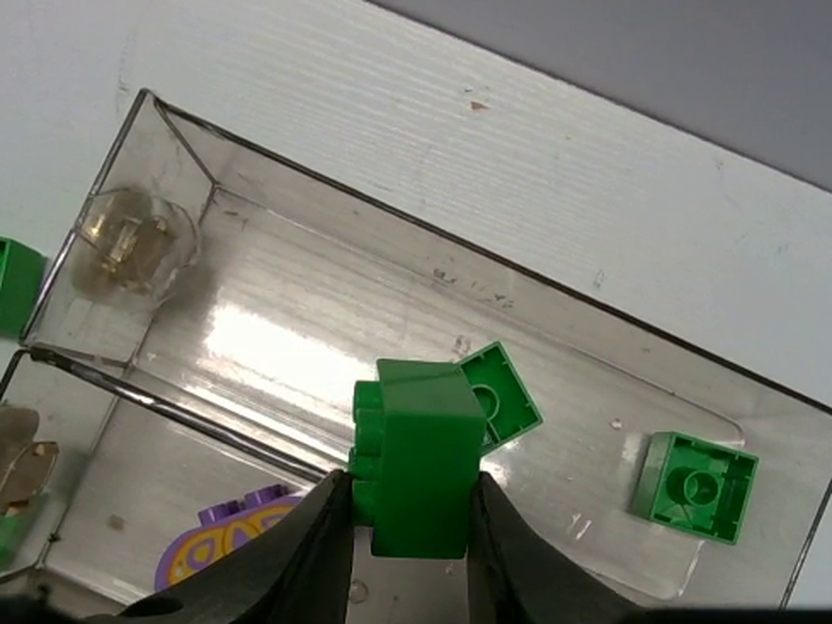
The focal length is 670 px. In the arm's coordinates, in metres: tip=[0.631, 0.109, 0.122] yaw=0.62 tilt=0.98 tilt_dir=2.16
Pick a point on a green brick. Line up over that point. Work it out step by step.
Green brick: at (419, 451)
Where the gripper would land: (411, 487)
Error right in the image ≈ 0.002 m
Error up in the image ≈ 0.007 m
Image right, in the arm's axes = (cos(yaw), sin(yaw)) = (cos(0.62), sin(0.62)) = (0.814, 0.581)
Image up, in the arm's axes = (-sin(yaw), cos(yaw)) = (-0.581, 0.814)
Move = error right × image right + error up × image up = 0.002 × (0.814, 0.581) + 0.007 × (-0.581, 0.814) = (-0.002, 0.007) m
Target = tip + move = (0.631, 0.109) + (-0.002, 0.007) = (0.629, 0.116) m
Distance to move = √((-0.002)² + 0.007²) = 0.007 m
Lined up before moving (within 0.02 m)? 0.007 < 0.02, so yes
